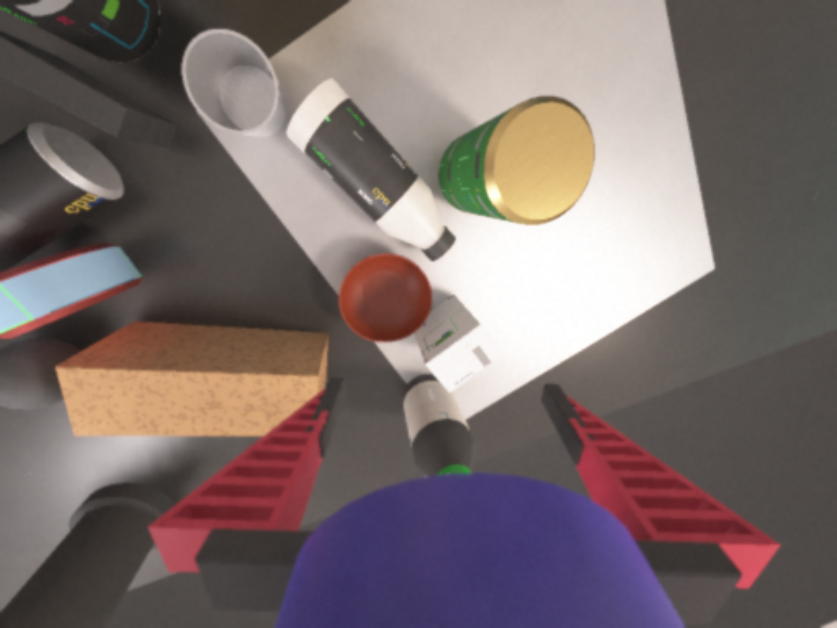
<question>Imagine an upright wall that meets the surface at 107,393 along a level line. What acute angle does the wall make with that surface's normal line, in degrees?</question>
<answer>0°.</answer>
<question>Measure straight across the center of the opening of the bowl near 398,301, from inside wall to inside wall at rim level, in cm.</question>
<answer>8.0 cm.</answer>
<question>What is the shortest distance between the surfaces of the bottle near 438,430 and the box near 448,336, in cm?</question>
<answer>3.0 cm.</answer>
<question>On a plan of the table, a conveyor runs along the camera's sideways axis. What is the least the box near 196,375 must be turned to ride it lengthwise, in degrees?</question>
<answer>8°.</answer>
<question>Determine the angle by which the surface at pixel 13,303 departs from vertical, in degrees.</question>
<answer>81°.</answer>
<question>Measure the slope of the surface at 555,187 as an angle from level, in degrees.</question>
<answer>0°.</answer>
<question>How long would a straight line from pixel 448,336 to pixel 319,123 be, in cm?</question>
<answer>18.0 cm.</answer>
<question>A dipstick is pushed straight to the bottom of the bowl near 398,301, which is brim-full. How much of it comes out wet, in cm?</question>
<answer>2.7 cm.</answer>
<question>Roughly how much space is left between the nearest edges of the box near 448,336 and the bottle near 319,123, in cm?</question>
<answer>4.9 cm.</answer>
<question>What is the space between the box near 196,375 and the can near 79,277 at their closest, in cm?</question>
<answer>2.6 cm.</answer>
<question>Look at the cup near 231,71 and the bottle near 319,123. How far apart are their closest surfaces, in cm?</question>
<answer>1.0 cm.</answer>
